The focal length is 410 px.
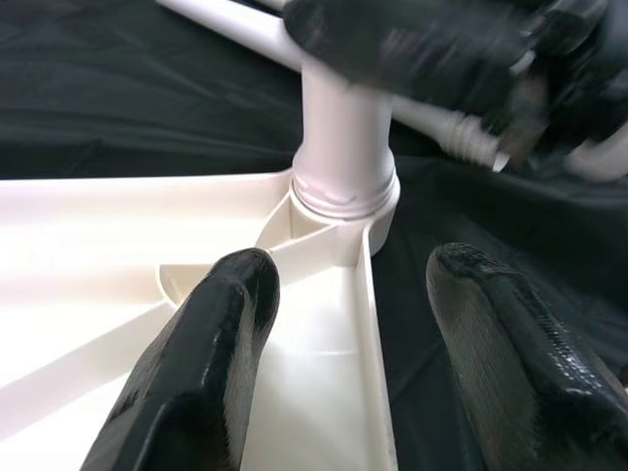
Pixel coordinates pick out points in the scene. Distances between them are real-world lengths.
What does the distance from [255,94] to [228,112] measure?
0.098 ft

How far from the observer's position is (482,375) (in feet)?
0.23

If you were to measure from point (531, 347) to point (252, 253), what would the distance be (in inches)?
2.35

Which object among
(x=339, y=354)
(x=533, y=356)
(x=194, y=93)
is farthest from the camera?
(x=194, y=93)

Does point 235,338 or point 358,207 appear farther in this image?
point 358,207

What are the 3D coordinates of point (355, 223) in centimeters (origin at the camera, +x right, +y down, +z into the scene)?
(1.9, -0.6, 18.4)

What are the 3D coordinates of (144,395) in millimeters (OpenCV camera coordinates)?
(-24, 23, 57)

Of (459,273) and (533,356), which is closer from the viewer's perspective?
(533,356)

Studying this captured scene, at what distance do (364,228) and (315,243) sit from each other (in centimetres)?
2.4

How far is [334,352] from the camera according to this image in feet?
0.53

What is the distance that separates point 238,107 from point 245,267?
25.6 cm

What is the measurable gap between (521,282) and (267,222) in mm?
140

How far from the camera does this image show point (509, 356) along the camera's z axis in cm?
6.2

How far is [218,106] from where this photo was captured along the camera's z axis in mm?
316

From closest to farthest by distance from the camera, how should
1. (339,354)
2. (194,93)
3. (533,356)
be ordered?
(533,356)
(339,354)
(194,93)

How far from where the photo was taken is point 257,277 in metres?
0.08

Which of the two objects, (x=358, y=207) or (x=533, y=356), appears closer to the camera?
(x=533, y=356)

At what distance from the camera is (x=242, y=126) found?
29.7 cm

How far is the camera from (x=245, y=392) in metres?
0.07

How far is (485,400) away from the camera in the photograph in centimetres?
7.0

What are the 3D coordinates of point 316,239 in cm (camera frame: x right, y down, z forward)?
(0.1, 0.2, 18.6)

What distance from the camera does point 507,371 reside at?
2.47 inches

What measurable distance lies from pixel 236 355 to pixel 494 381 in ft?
0.14
